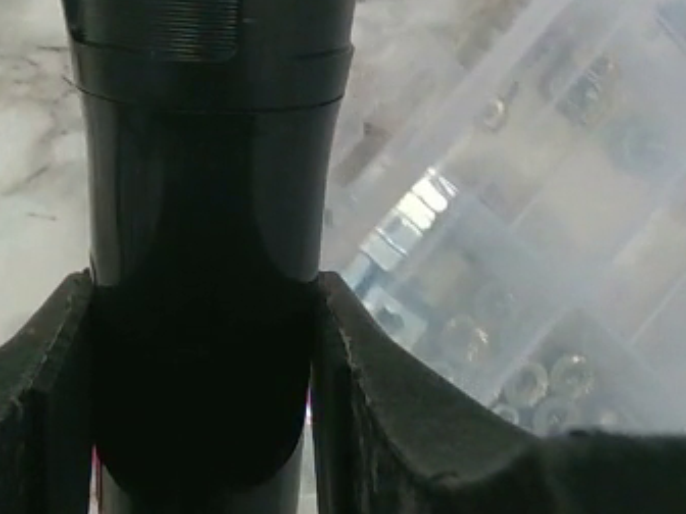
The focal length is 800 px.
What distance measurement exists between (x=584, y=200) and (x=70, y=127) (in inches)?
5.45

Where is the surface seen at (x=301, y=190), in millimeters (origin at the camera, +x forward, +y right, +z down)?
(112, -6, -9)

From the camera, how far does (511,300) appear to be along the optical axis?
0.741 feet

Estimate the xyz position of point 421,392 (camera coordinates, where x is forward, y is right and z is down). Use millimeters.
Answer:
(91, 8, 15)

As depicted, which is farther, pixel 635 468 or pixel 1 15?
pixel 1 15

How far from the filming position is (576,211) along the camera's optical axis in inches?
8.93

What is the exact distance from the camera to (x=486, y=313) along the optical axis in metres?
0.224

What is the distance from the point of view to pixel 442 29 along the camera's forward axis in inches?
8.05

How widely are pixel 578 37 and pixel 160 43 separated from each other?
0.153 m

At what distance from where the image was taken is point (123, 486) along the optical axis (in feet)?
0.412

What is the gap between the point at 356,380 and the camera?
9.4 centimetres

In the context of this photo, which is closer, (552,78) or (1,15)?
(1,15)

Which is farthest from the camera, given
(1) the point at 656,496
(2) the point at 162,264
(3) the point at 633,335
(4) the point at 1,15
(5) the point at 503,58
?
(3) the point at 633,335

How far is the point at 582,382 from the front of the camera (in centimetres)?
23.7

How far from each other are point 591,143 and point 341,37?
0.445ft

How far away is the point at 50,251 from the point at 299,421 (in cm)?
8.5

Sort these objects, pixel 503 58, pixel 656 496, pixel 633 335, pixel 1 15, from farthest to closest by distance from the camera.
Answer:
1. pixel 633 335
2. pixel 503 58
3. pixel 1 15
4. pixel 656 496

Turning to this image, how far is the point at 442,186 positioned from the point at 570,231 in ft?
0.134

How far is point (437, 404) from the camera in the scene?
8.7cm

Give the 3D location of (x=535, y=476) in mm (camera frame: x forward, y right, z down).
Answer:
(39, 9, 10)

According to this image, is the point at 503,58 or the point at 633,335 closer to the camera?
the point at 503,58

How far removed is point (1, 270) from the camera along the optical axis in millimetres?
182

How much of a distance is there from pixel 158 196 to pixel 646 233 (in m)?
0.170
